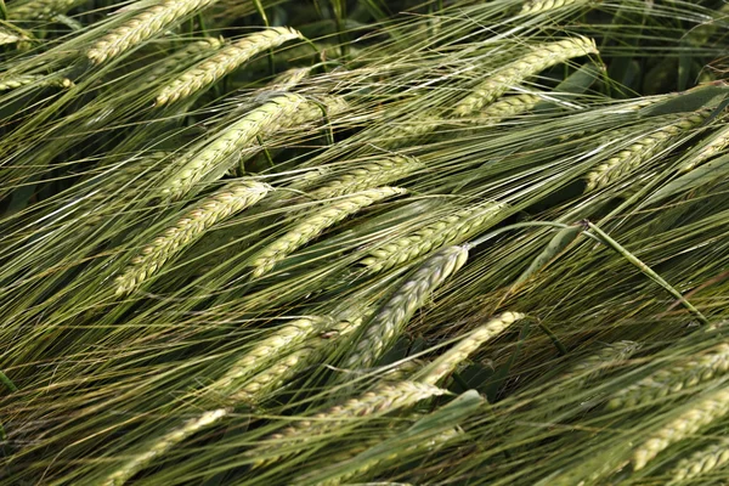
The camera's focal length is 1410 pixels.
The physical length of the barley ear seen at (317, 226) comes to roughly 7.2 centimetres.
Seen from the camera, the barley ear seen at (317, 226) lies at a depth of 61.3 centimetres.
